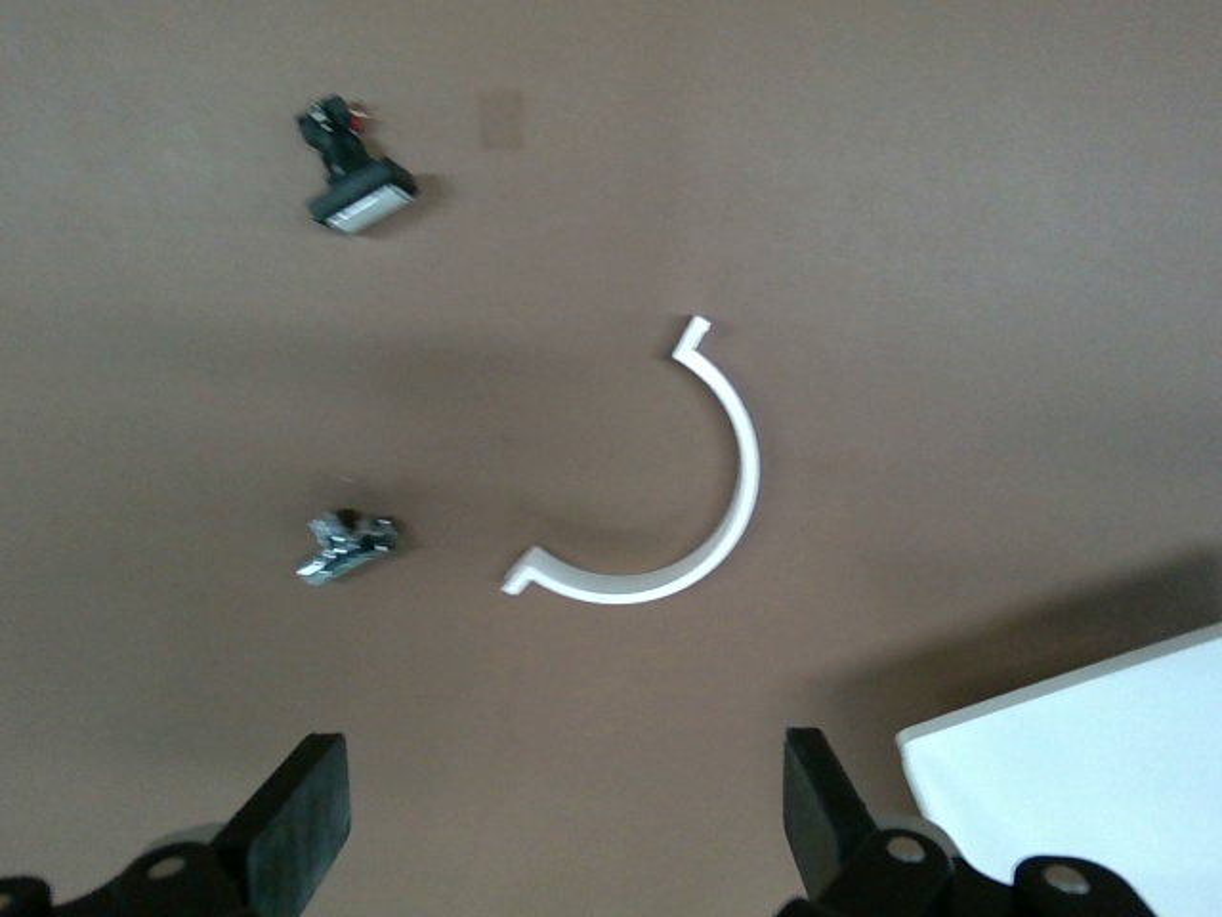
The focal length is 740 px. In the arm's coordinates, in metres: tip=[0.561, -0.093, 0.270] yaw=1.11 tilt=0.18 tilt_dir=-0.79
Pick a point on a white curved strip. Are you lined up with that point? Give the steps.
White curved strip: at (541, 568)
Spot straight below the gripper: (627, 450)
Error right in the image ≈ -0.050 m
Error up in the image ≈ -0.067 m
Image right, in the arm's axes = (cos(yaw), sin(yaw)) = (cos(1.11), sin(1.11)) = (0.445, 0.896)
Image up, in the arm's axes = (-sin(yaw), cos(yaw)) = (-0.896, 0.445)
Move = error right · image right + error up · image up = -0.050 · (0.445, 0.896) + (-0.067) · (-0.896, 0.445) = (0.038, -0.075) m
Target = tip + move = (0.561, -0.093) + (0.038, -0.075) = (0.599, -0.168) m
Distance to move = √(0.038² + (-0.075)²) = 0.084 m
Lined up (within 0.02 m)? 0.084 ≥ 0.02, so no
